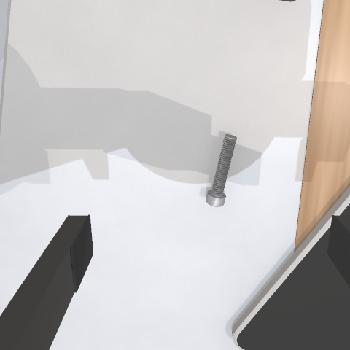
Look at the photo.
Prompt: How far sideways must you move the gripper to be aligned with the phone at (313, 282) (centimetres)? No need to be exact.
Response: right 6

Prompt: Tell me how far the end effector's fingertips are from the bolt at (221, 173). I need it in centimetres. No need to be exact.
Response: 5

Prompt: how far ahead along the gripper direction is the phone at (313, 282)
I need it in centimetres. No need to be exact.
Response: 4

